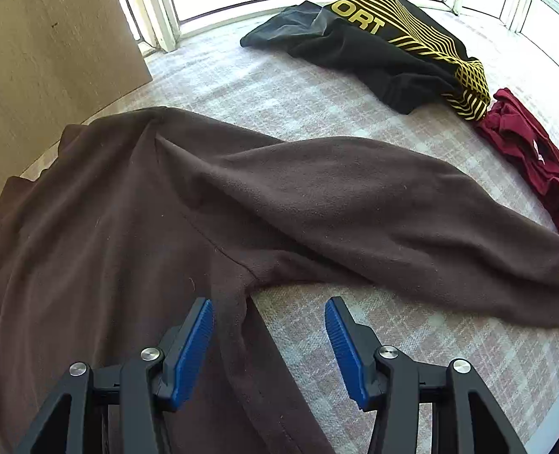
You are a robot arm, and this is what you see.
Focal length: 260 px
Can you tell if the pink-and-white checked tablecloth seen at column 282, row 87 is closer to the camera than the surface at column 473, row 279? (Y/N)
N
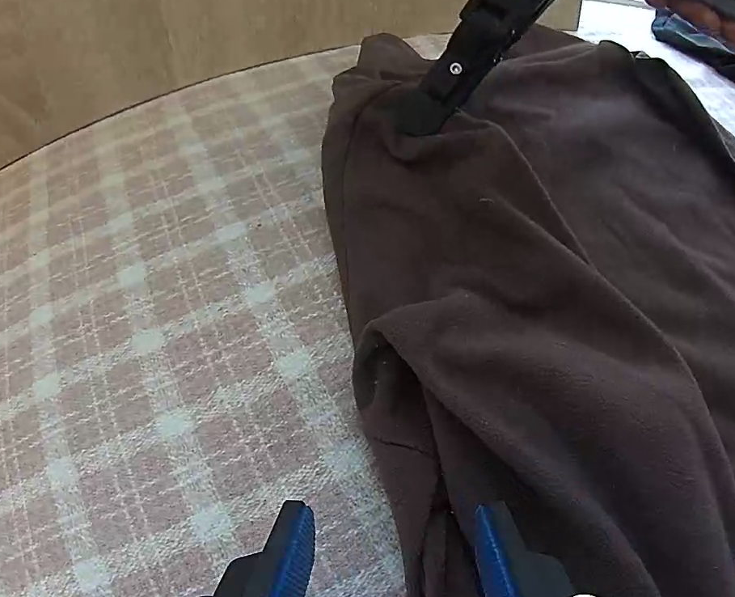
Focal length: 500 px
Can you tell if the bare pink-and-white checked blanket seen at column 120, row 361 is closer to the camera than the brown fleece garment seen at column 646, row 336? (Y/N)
N
